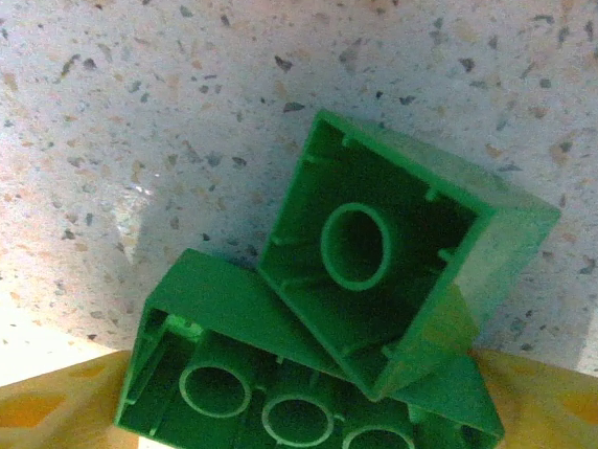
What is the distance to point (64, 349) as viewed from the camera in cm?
10.2

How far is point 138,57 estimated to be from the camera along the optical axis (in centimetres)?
7.3

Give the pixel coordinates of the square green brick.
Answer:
(381, 246)

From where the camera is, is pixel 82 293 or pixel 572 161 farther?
pixel 82 293

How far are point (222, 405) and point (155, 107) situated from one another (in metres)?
0.057

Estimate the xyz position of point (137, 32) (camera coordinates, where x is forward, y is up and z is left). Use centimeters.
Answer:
(7.1, 3.4, 2.9)

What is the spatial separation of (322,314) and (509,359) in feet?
0.144

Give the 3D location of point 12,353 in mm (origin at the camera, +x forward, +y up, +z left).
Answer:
(104, -33, 74)

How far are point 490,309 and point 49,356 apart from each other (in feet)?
0.341

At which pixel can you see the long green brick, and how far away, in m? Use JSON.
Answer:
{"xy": [296, 419], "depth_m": 0.077}

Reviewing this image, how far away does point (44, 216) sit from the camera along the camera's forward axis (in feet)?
0.287

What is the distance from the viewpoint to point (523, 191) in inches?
2.72

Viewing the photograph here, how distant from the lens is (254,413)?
83 mm

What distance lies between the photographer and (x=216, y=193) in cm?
8.1

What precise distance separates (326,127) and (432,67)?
0.85 inches

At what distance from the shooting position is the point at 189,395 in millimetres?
75

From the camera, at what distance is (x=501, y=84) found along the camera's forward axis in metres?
0.068

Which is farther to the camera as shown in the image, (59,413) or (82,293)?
(82,293)

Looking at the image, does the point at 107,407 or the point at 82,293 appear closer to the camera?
the point at 107,407
